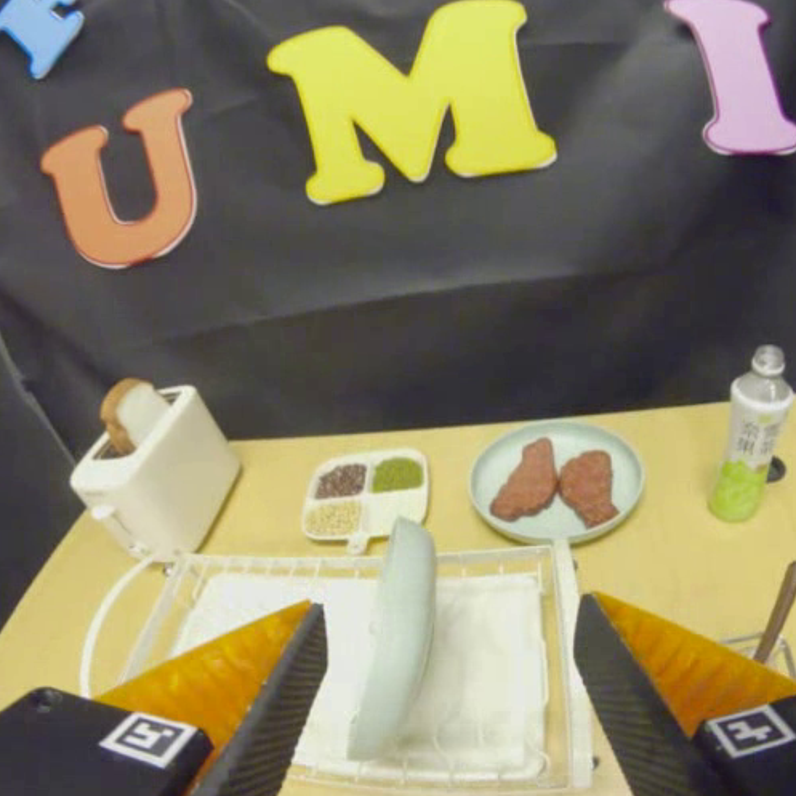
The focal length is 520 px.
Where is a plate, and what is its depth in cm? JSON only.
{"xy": [572, 436], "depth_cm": 62.8}
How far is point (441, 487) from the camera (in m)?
0.611
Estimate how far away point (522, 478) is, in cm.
57.3
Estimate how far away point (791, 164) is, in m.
0.518
